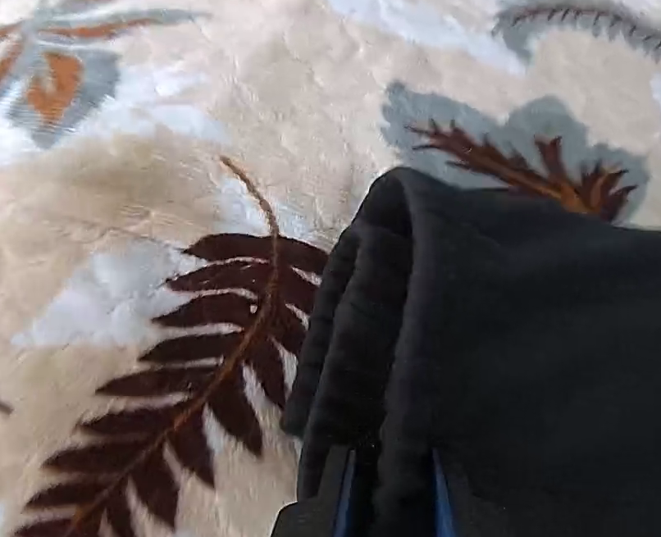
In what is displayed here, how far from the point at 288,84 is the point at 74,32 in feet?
0.399

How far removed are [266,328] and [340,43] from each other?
0.148 m

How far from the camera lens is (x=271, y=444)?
0.523 feet

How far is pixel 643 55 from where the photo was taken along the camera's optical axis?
11.17 inches

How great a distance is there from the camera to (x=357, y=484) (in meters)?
0.102

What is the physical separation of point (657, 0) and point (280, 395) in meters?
0.444

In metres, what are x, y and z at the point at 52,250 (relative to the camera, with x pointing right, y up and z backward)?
(-0.105, 0.010, -0.170)

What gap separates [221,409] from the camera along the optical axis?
161 mm

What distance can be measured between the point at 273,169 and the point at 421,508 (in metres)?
0.142

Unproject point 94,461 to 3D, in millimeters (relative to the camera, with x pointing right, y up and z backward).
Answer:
(-80, -60, -146)

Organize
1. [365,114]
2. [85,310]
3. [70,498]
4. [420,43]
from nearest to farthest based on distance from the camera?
[70,498] < [85,310] < [365,114] < [420,43]

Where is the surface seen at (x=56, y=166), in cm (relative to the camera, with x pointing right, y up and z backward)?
(-11.3, 4.4, -18.3)

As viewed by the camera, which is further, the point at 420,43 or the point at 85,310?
the point at 420,43

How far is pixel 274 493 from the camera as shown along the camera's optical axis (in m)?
0.153

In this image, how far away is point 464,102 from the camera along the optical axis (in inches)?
9.22

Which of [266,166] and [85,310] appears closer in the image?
[85,310]

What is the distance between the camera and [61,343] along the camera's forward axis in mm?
159

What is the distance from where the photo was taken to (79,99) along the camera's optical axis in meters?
0.199

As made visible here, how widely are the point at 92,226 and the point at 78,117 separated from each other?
58 millimetres

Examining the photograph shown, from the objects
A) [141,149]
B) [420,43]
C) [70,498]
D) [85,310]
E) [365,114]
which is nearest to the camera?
[70,498]

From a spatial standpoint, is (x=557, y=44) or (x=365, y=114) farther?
(x=557, y=44)

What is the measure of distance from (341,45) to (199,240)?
0.125 m

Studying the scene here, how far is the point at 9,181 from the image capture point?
17.9 cm
